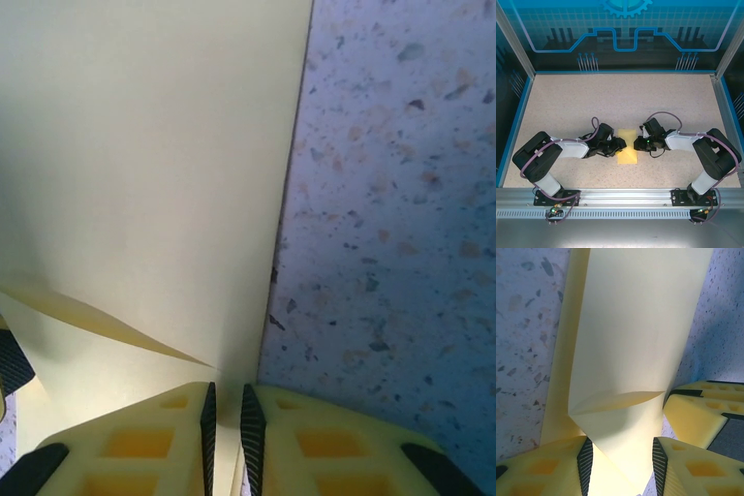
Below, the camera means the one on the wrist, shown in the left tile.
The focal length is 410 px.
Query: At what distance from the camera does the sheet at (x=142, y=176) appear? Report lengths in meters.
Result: around 0.095 m
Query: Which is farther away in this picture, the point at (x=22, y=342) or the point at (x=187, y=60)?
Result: the point at (x=22, y=342)
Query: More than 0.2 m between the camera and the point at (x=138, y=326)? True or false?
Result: false
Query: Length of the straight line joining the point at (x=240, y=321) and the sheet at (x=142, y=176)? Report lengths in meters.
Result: around 0.041 m
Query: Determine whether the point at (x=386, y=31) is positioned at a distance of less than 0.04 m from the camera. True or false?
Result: false
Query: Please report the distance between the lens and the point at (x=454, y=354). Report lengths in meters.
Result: around 0.070 m
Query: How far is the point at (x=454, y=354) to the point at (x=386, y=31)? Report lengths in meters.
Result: around 0.055 m
